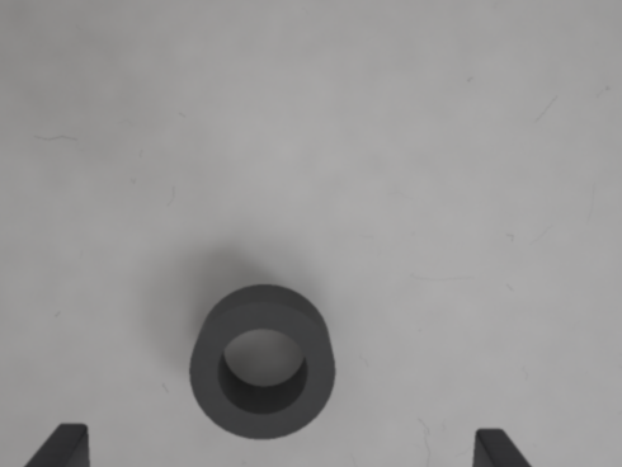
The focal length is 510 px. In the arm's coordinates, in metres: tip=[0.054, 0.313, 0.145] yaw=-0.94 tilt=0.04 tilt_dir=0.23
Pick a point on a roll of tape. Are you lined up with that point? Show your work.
Roll of tape: at (254, 401)
Where the gripper would land: (282, 340)
Error right in the picture ≈ -0.010 m
Error up in the picture ≈ -0.019 m
Picture right, in the arm's axes = (cos(yaw), sin(yaw)) = (cos(-0.94), sin(-0.94)) = (0.590, -0.808)
Picture up, in the arm's axes = (-sin(yaw), cos(yaw)) = (0.808, 0.590)
Move = error right × picture right + error up × picture up = -0.010 × (0.590, -0.808) + (-0.019) × (0.808, 0.590) = (-0.021, -0.003) m
New position = tip + move = (0.054, 0.313) + (-0.021, -0.003) = (0.033, 0.310) m
Length of the move = √((-0.021)² + (-0.003)²) = 0.021 m
Lined up (within 0.02 m)? 0.021 ≥ 0.02, so no
